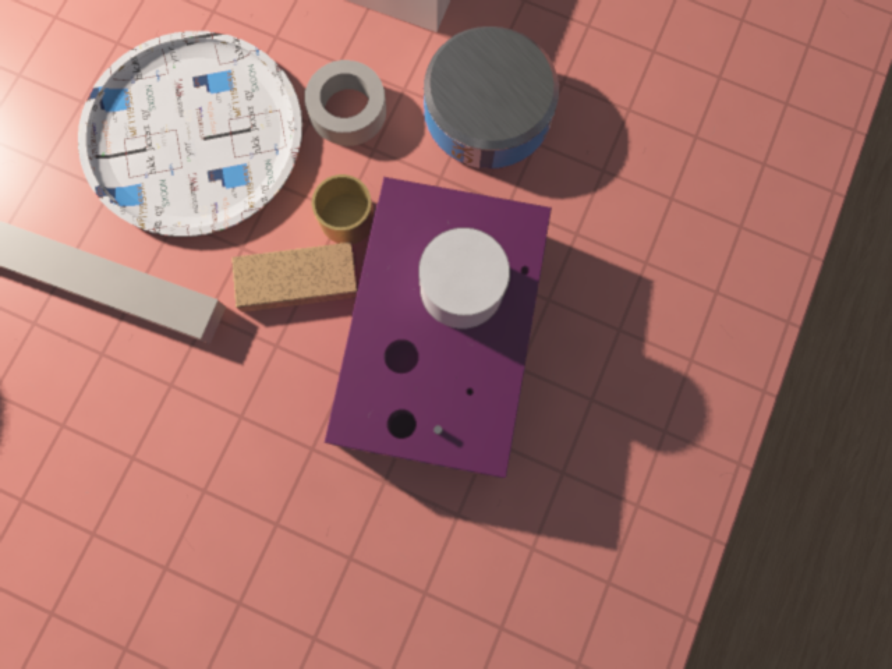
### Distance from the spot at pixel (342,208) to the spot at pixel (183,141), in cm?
11.5

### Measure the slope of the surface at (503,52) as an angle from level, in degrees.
0

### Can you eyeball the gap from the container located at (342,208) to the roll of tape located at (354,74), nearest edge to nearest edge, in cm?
3.3

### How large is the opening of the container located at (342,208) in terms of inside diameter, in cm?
3.3

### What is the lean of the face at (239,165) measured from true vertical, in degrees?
90

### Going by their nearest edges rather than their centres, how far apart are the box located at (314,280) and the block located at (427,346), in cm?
0.5

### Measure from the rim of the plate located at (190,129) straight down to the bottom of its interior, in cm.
0.8

